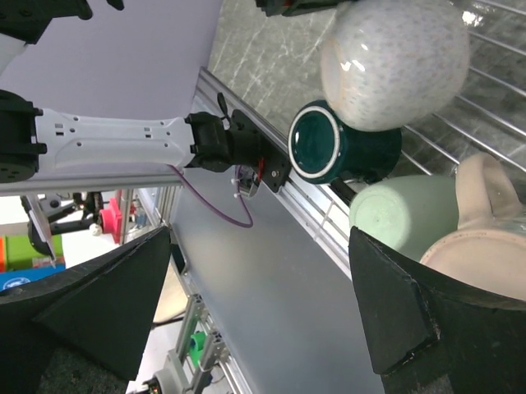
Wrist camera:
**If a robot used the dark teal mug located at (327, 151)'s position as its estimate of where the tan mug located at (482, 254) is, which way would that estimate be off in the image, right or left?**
Left

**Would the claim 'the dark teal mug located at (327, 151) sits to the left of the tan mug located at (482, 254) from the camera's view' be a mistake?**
No

